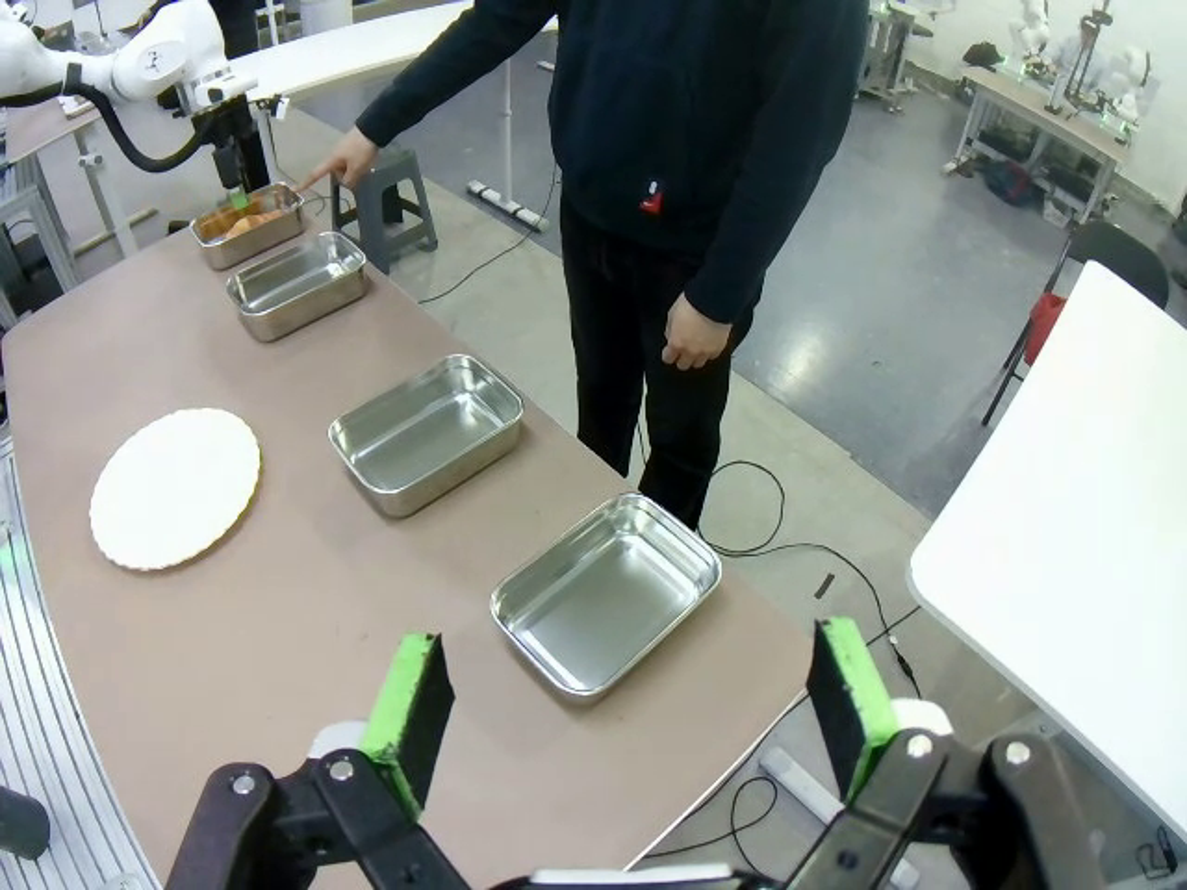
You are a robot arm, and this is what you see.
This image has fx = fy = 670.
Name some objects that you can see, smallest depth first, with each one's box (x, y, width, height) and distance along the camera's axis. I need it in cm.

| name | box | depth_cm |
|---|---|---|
| rectangular metal tray | [491, 493, 230, 208] | 60.3 |
| white round plate | [89, 408, 173, 163] | 65.3 |
| white table | [909, 263, 278, 573] | 66.4 |
| rectangular metal tray | [328, 356, 195, 161] | 70.8 |
| rectangular metal tray | [226, 232, 141, 109] | 88.0 |
| rectangular metal tray | [189, 184, 115, 87] | 89.3 |
| black chair | [981, 221, 189, 205] | 154.5 |
| white table | [234, 0, 309, 230] | 160.3 |
| red cloth | [1024, 293, 42, 72] | 171.0 |
| gray plastic stool | [330, 145, 108, 129] | 218.0 |
| white table | [944, 67, 186, 155] | 284.4 |

